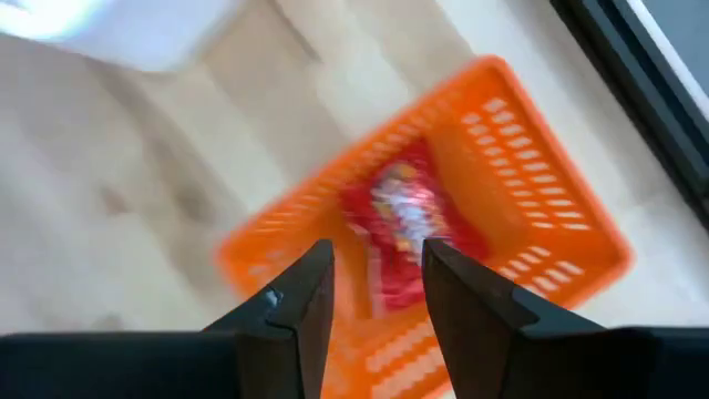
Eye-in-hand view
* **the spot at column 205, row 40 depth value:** 8.2 inches
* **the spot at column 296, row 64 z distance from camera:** 8.3 inches
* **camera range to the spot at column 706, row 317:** 8.4 inches
